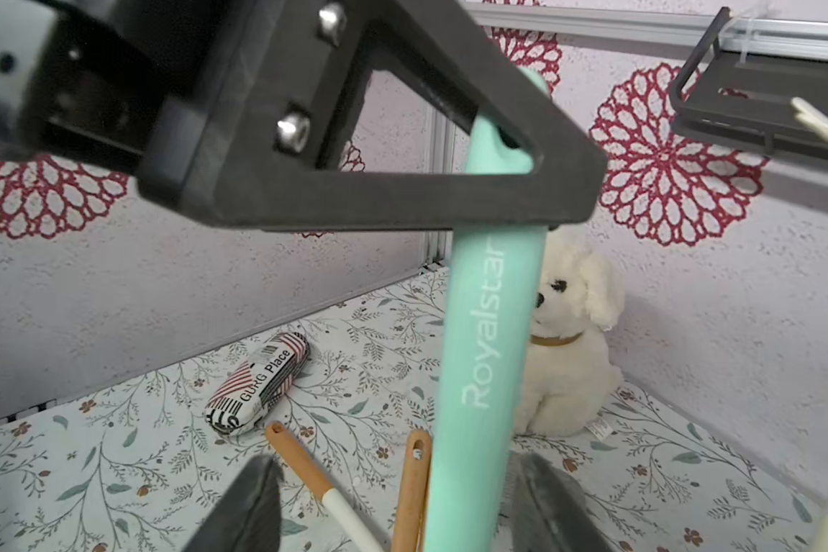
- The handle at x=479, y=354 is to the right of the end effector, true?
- yep
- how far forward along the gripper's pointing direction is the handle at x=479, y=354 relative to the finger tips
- 0.015 metres
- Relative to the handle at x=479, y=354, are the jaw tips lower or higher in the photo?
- lower
